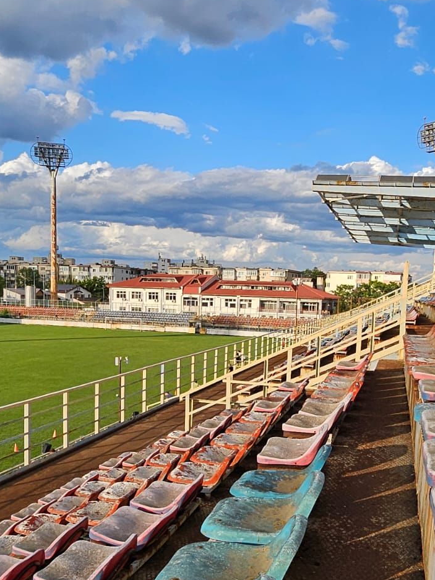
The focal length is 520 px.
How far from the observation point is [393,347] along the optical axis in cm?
1144

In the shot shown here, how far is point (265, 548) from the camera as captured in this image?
2611 mm

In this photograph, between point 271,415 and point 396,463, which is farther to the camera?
point 271,415

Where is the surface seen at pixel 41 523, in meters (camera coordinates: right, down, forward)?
(-1.65, 2.20, 4.72)

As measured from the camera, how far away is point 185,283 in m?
72.6

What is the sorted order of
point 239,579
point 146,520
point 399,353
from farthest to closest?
point 399,353 → point 146,520 → point 239,579

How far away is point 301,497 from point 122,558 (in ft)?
3.70

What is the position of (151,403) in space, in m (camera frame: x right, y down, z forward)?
(-1.98, 3.44, 15.46)

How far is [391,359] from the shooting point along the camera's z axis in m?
14.1

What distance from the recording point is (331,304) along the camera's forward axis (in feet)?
214

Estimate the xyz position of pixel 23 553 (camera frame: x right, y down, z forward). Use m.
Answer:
(-1.47, 1.99, 3.78)

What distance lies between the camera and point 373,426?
618 centimetres

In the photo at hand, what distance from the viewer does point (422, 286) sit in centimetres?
2580

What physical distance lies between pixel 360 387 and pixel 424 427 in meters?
5.33

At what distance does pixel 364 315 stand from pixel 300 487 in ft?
36.8

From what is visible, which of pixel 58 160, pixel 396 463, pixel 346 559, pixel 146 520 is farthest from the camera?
pixel 58 160

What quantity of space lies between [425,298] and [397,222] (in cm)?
651

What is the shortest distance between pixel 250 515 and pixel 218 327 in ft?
160

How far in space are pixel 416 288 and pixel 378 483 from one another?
24519 mm

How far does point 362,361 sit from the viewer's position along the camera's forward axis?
401 inches

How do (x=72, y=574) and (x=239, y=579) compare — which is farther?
(x=72, y=574)

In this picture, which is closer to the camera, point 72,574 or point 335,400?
point 72,574

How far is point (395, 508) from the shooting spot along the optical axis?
3.58 meters
